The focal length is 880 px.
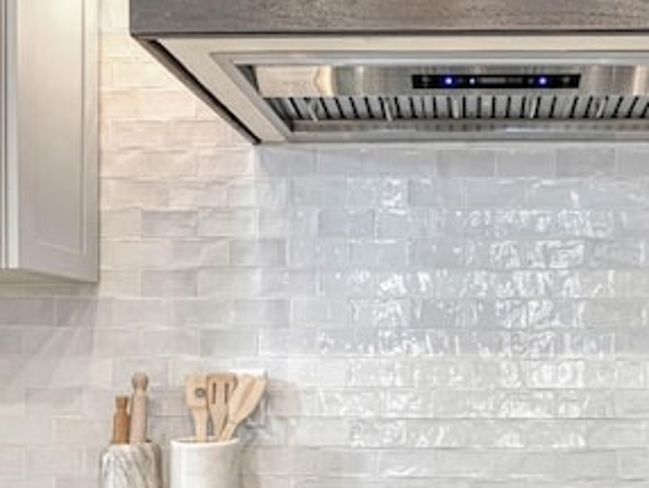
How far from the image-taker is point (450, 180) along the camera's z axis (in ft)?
6.31

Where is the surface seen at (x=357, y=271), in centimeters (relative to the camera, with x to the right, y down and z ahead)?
(7, 6, 194)

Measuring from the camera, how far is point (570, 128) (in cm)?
184

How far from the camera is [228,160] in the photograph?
2.01 m

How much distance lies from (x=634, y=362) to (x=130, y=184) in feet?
3.83

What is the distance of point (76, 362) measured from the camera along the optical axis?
201cm

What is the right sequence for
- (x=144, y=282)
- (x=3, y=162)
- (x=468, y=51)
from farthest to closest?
(x=144, y=282) → (x=3, y=162) → (x=468, y=51)

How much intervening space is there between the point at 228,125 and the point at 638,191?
91 centimetres

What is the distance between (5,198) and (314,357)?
0.68 metres

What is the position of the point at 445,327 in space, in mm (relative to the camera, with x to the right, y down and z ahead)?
(264, 182, 1892)

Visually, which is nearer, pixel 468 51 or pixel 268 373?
pixel 468 51

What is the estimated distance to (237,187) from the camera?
200 cm

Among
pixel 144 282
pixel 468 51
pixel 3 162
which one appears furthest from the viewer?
pixel 144 282

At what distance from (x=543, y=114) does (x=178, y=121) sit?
795mm

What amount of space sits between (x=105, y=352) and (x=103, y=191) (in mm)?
353

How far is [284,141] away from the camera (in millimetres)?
1963

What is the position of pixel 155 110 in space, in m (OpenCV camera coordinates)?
(-0.36, -0.28, 2.05)

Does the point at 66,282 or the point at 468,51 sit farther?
the point at 66,282

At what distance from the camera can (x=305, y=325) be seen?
194 cm

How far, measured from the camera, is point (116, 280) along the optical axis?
79.3 inches

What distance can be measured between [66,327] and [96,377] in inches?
5.0

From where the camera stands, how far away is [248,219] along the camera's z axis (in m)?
1.99
